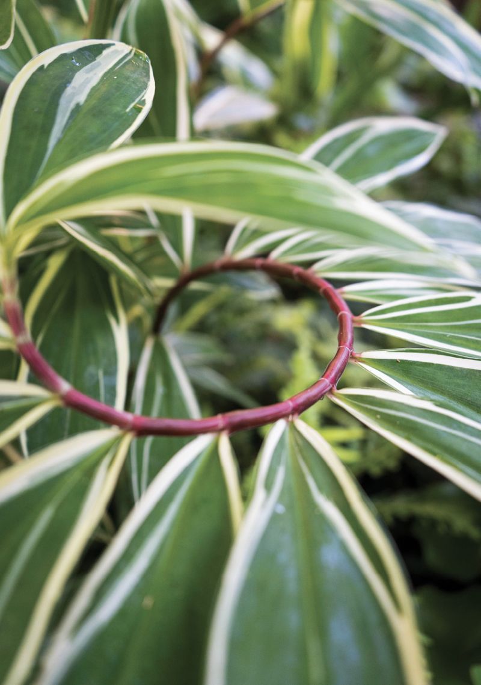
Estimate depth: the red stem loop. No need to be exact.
Looks like 25 cm.

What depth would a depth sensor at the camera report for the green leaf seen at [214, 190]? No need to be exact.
Roughly 19 cm.

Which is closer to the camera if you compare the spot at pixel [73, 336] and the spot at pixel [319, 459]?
It looks like the spot at pixel [319, 459] is nearer.

